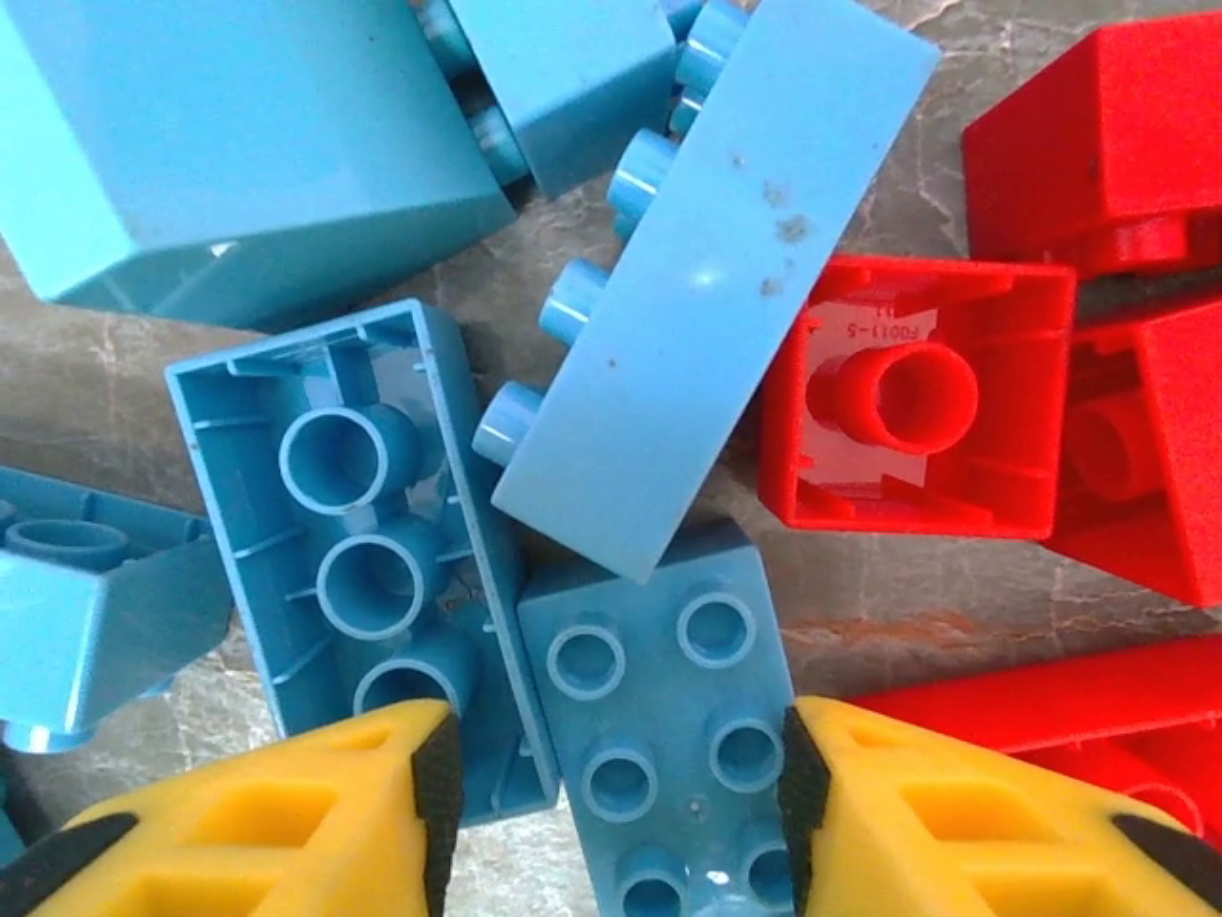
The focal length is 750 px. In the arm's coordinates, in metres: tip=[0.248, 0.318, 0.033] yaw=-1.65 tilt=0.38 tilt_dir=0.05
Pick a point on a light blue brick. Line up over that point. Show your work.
Light blue brick: pixel (659, 755)
Where the gripper would land: (622, 733)
Error right in the image ≈ 0.005 m
Error up in the image ≈ -0.003 m
Image right, in the arm's axes = (cos(yaw), sin(yaw)) = (cos(-1.65), sin(-1.65)) = (-0.079, -0.997)
Image up, in the arm's axes = (-sin(yaw), cos(yaw)) = (0.997, -0.079)
Move = error right × image right + error up × image up = 0.005 × (-0.079, -0.997) + (-0.003) × (0.997, -0.079) = (-0.003, -0.005) m
Target = tip + move = (0.248, 0.318) + (-0.003, -0.005) = (0.245, 0.313) m
Length of the move = √((-0.003)² + (-0.005)²) = 0.006 m
Lined up to begin with (within 0.02 m)? 0.006 < 0.02, so yes
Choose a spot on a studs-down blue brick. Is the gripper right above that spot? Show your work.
Studs-down blue brick: pixel (354, 575)
Where the gripper would land: (622, 733)
Error right in the image ≈ -0.037 m
Error up in the image ≈ 0.018 m
Image right, in the arm's axes = (cos(yaw), sin(yaw)) = (cos(-1.65), sin(-1.65)) = (-0.079, -0.997)
Image up, in the arm's axes = (-sin(yaw), cos(yaw)) = (0.997, -0.079)
Move = error right × image right + error up × image up = -0.037 × (-0.079, -0.997) + 0.018 × (0.997, -0.079) = (0.021, 0.035) m
Target = tip + move = (0.248, 0.318) + (0.021, 0.035) = (0.269, 0.353) m
Length of the move = √(0.021² + 0.035²) = 0.041 m
Lined up (within 0.02 m)? 0.041 ≥ 0.02, so no
